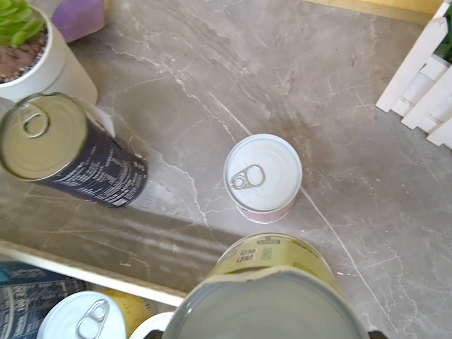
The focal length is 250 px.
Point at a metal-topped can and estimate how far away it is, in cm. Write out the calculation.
Pixel: (262, 166)
Edge pixels: (229, 195), (299, 160)
Size in pixels = √((299 − 229)² + (195 − 160)²) = 78 px
Real size ≈ 7.5 cm
Depth = focal length × real size / size in pixels = 250 × 7.5 / 78 = 24.0 cm
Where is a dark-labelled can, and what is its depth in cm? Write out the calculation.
Pixel: (54, 149)
Edge pixels: (60, 190), (85, 111)
Size in pixels = √((85 − 60)² + (190 − 111)²) = 83 px
Real size ≈ 6.7 cm
Depth = focal length × real size / size in pixels = 250 × 6.7 / 83 = 20.2 cm
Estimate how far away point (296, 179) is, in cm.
24.2
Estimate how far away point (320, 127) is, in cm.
32.2
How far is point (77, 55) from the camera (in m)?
0.35
